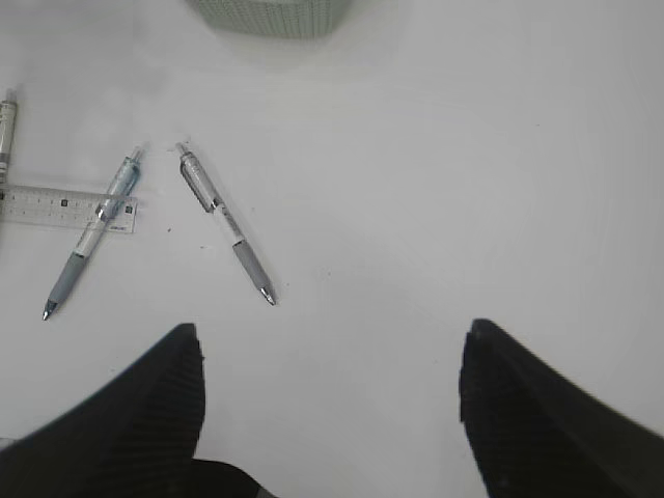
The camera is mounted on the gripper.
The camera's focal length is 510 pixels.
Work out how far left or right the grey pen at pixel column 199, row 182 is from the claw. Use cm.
Left by 9.7 centimeters.
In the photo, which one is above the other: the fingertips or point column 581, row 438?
The fingertips.
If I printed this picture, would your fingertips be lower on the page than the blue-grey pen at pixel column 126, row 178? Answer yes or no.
Yes.
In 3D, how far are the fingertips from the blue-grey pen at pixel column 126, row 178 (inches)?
13.1 inches.
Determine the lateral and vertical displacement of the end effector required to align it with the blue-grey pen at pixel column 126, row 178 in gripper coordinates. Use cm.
Left by 15.5 centimeters / down by 5.8 centimeters.
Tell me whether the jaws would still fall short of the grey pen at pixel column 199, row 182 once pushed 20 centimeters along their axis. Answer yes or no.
Yes.
